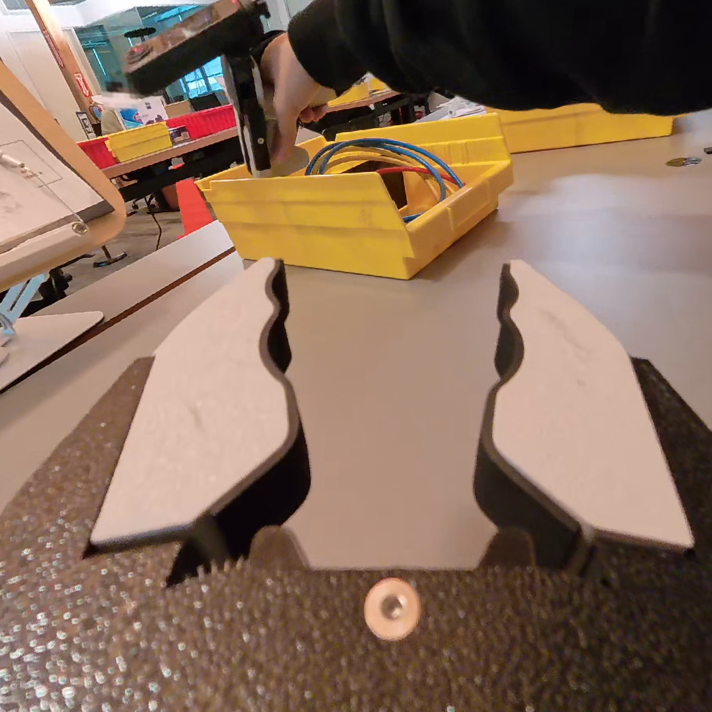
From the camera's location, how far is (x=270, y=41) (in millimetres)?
382

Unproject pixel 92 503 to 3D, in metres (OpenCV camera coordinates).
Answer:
(-0.036, 0.019, 0.070)

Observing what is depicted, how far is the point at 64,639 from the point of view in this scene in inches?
2.28

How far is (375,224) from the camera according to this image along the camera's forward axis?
0.38 m

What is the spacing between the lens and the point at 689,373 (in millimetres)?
223

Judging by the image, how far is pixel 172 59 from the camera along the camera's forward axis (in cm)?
35.5

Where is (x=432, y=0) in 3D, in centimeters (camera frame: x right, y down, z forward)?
(4.9, -22.6, 25.3)

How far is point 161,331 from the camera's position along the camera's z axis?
0.45m

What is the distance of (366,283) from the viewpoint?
41.8 cm

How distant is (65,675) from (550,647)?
0.05 m

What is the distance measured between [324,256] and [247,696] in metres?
0.43

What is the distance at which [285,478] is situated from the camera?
75 millimetres

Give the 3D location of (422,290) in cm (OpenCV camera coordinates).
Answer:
(6.0, -6.1, 38.0)

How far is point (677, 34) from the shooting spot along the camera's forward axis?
0.19m
